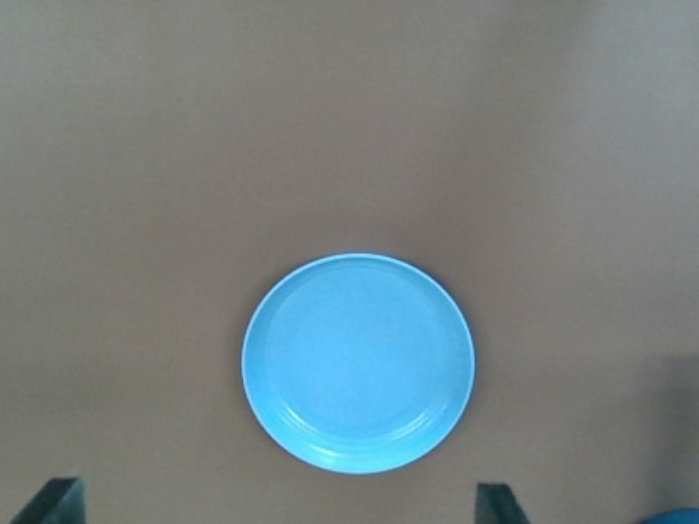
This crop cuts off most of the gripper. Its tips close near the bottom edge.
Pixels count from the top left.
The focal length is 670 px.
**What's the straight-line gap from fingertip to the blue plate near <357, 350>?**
It measures 422 mm.

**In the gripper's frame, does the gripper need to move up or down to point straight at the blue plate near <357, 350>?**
Move down.

